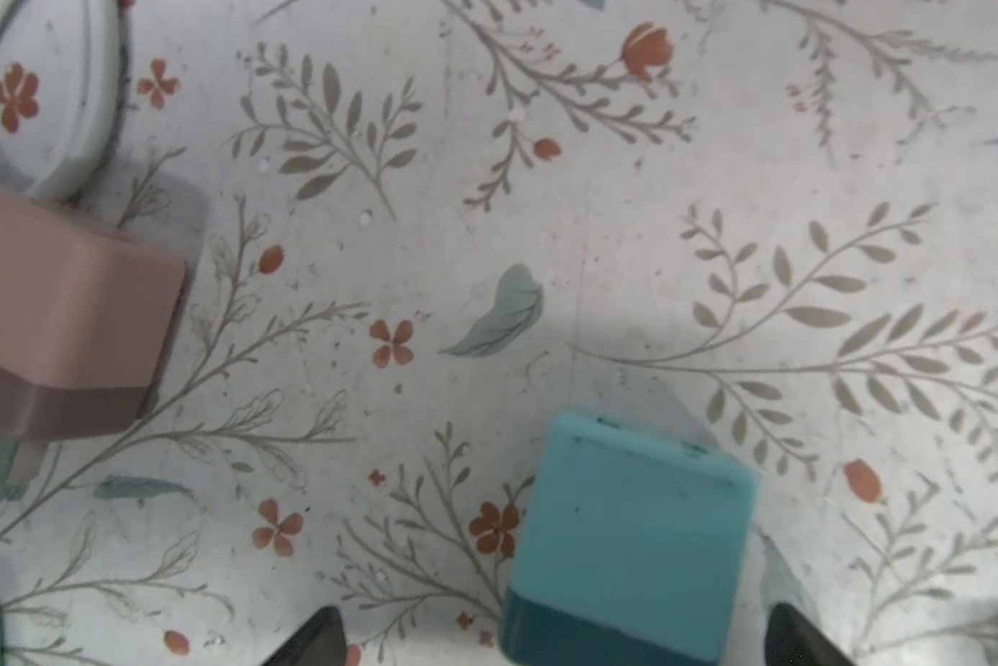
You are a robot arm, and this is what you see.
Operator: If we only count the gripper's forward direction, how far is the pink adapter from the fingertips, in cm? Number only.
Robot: 3.7
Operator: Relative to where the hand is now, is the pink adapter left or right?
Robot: left
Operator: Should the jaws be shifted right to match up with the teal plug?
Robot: Yes
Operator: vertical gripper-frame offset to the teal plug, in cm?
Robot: up: 1.3
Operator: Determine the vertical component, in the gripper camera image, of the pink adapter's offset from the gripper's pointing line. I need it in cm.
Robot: up: 4.8
